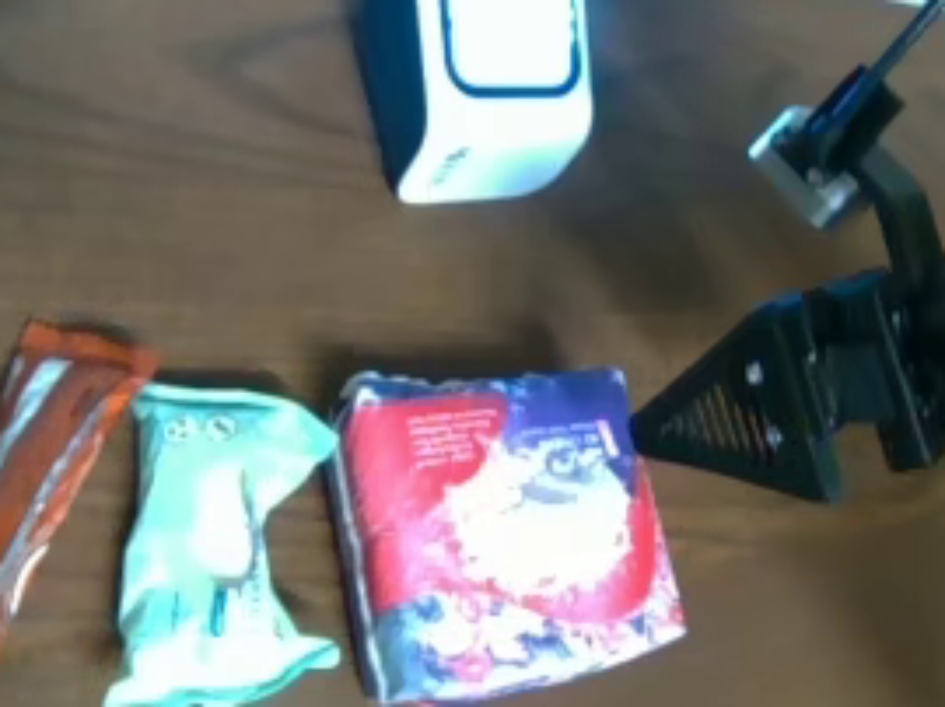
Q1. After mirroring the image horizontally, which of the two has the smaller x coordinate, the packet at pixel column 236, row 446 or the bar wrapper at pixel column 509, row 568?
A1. the bar wrapper

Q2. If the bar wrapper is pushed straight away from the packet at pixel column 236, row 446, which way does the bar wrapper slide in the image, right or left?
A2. right

